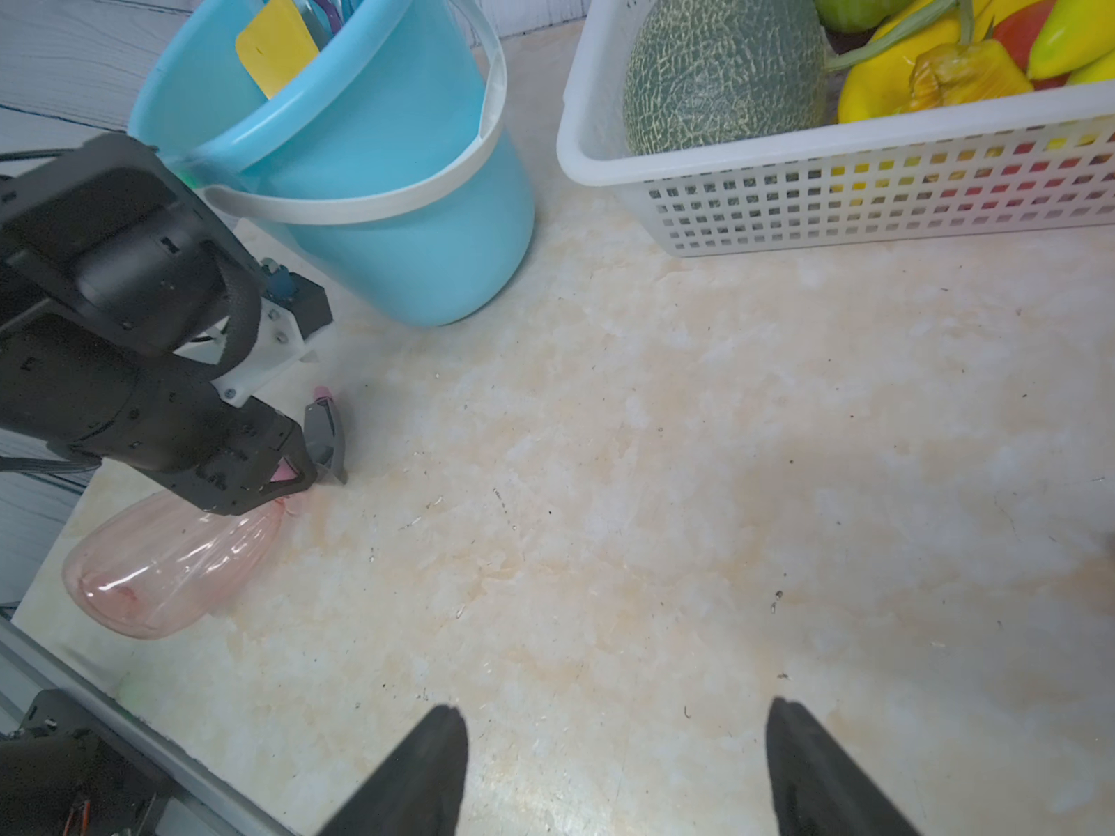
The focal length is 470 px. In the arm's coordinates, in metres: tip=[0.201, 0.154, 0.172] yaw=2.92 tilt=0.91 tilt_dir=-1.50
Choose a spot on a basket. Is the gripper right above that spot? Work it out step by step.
Basket: pixel (1107, 152)
Where the gripper would land: (729, 677)
Error right in the picture ≈ 0.182 m
Error up in the picture ≈ 0.195 m
Picture right, in the arm's axes = (cos(yaw), sin(yaw)) = (cos(2.92), sin(2.92)) = (-0.976, 0.220)
Picture up, in the arm's axes = (-sin(yaw), cos(yaw)) = (-0.220, -0.976)
Move = error right · picture right + error up · picture up = 0.182 · (-0.976, 0.220) + 0.195 · (-0.220, -0.976) = (-0.221, -0.150) m
Target = tip + move = (0.201, 0.154) + (-0.221, -0.150) = (-0.020, 0.004) m
Distance to move = √((-0.221)² + (-0.150)²) = 0.267 m
Lined up (within 0.02 m)? 0.267 ≥ 0.02, so no
